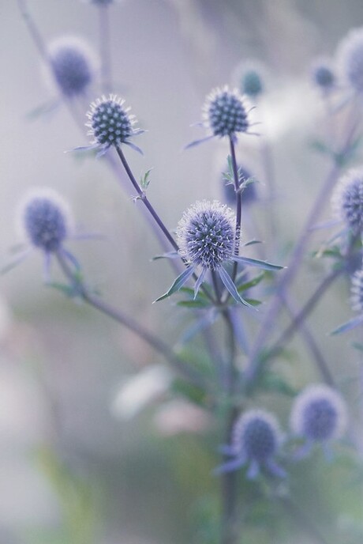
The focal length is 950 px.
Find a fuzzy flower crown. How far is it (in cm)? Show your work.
Position in the image: (207, 234)
Edges: (203, 267), (209, 202)
Size in pixels = √((209 - 203)² + (267 - 202)²) = 65 px
Actual size ≈ 1.8 cm
Distance from the camera = focal length · actual size / size in pixels = 950 · 1.8 / 65 = 26.3 cm
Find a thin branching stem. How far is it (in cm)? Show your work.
Position in the image: (297, 255)
Edges: (245, 376), (354, 118)
Size in pixels = √((354 - 245)² + (376 - 118)²) = 280 px
Actual size ≈ 9.7 cm
Distance from the camera = focal length · actual size / size in pixels = 950 · 9.7 / 280 = 32.9 cm
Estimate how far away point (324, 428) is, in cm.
32.8
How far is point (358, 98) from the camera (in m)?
0.342
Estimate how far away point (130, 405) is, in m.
0.344
